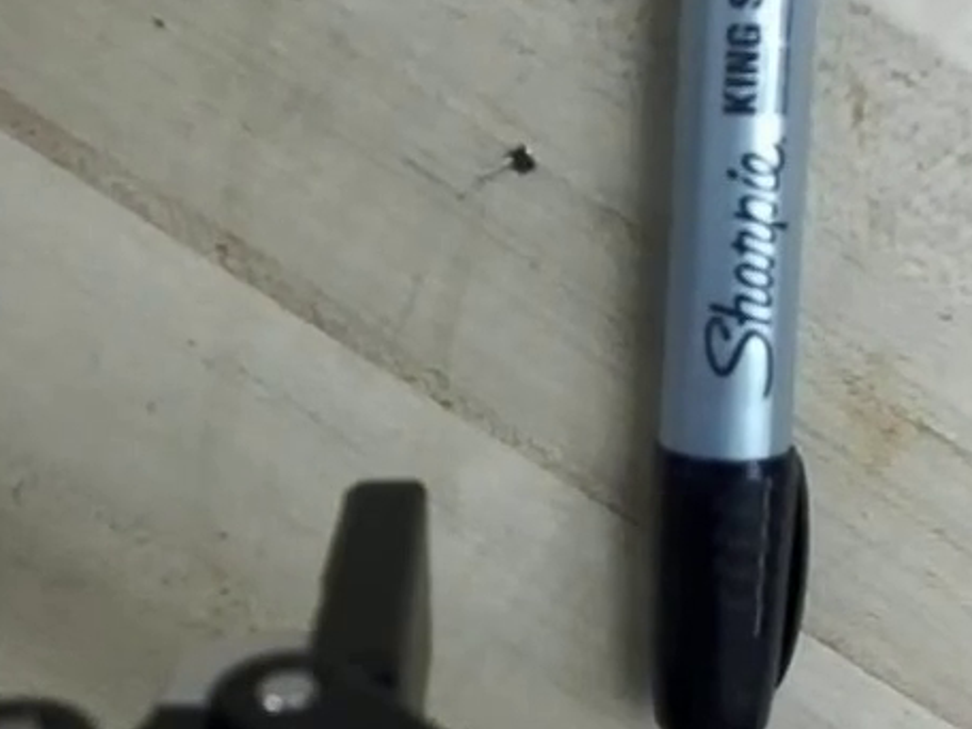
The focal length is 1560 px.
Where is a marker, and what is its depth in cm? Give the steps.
Position in the image: (747, 84)
Edge pixels: (668, 302), (798, 305)
Apparent size = √((798 - 668)² + (305 - 302)²) = 130 px
Real size ≈ 2.0 cm
Depth = focal length × real size / apparent size = 1560 × 2.0 / 130 = 24.0 cm
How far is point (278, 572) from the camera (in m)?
0.270
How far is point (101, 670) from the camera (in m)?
0.274
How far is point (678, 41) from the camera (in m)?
0.236
